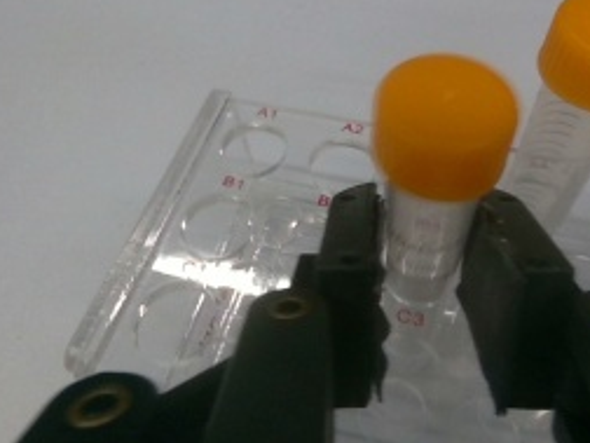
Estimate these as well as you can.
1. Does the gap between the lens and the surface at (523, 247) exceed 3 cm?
Yes
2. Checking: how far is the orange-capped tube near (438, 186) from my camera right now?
6.1 cm
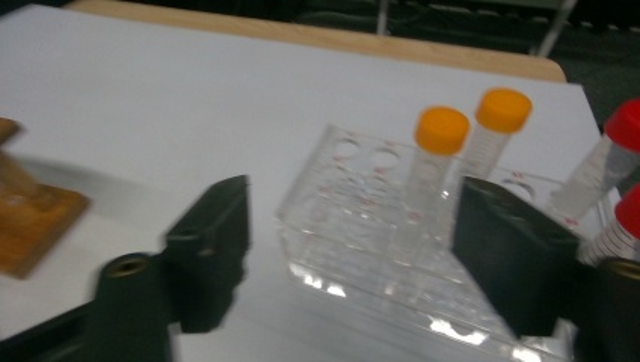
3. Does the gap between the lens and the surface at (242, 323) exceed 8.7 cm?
Yes
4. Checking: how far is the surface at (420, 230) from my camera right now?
16.2 cm
